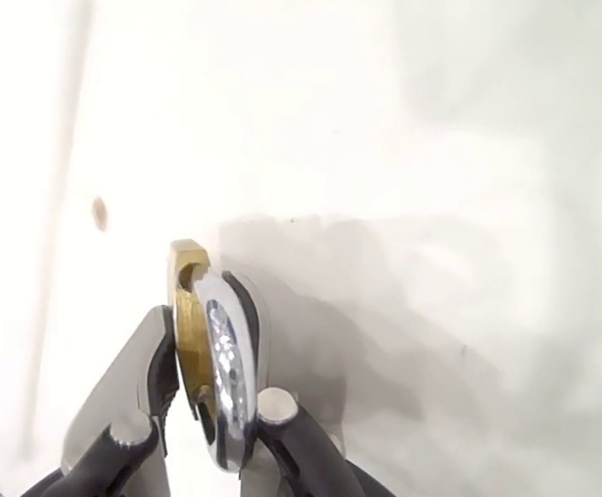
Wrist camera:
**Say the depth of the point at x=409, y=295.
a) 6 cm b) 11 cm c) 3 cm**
b

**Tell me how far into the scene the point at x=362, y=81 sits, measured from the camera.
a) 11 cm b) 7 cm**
a

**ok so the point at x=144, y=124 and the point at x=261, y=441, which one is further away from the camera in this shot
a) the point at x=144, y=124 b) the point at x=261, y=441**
a

